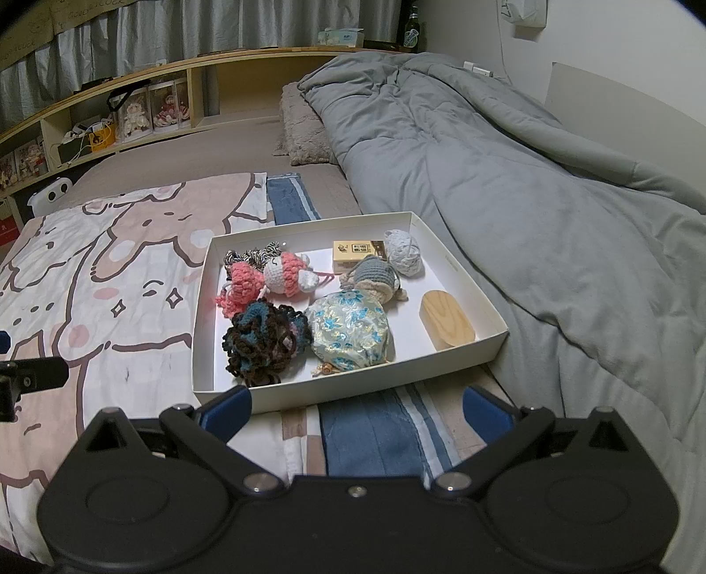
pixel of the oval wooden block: column 448, row 325
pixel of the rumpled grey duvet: column 530, row 186
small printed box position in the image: column 353, row 256
